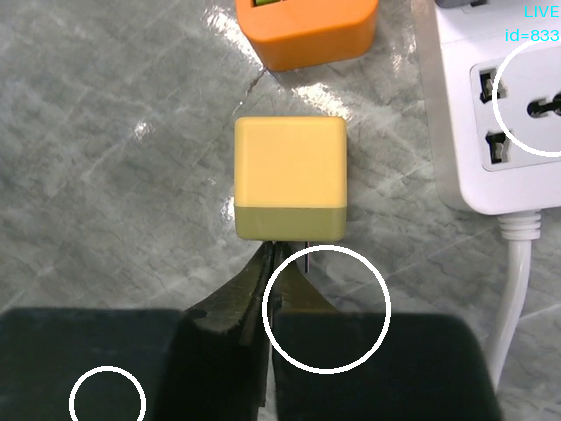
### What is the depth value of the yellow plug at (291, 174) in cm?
12.3

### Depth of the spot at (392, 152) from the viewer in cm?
14.3

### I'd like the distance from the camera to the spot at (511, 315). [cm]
12.5

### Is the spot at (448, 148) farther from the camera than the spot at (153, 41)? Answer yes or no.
no

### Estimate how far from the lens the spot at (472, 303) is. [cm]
14.1

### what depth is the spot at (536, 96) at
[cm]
10.4

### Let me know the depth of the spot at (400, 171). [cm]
14.3

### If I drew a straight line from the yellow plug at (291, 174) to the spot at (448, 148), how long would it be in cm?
5.4

